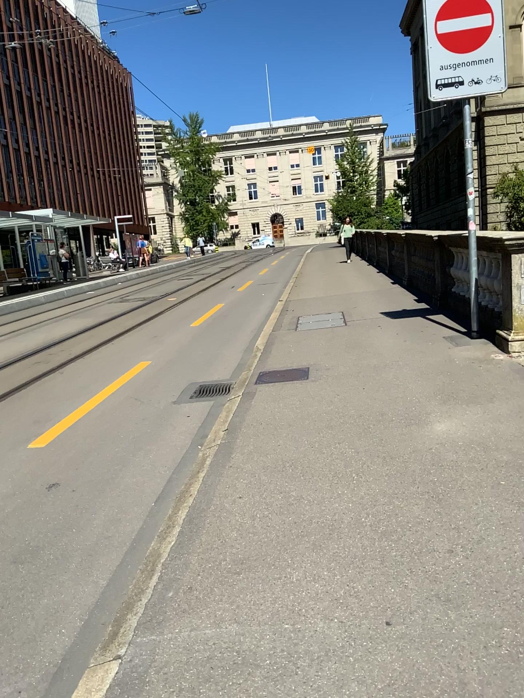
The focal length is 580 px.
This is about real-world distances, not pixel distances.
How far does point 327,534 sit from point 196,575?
609 mm

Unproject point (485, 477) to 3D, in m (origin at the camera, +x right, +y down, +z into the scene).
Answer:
(1.15, 0.67, 3.00)

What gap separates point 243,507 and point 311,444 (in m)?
0.87

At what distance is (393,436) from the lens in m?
3.69

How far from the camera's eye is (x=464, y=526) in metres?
2.56

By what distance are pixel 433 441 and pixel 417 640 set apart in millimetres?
1739

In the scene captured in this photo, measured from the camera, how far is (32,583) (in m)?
2.70

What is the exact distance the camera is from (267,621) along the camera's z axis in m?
2.11

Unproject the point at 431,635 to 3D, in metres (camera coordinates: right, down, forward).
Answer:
(0.56, 0.96, 1.93)

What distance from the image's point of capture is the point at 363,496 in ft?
9.66

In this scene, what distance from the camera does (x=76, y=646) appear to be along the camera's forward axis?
2.19 m

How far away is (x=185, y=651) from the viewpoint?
2.01 m

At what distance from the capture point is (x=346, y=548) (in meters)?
2.50

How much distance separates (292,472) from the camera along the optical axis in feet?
11.1

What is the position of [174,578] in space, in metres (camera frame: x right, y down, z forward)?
(-0.38, 0.99, 2.49)
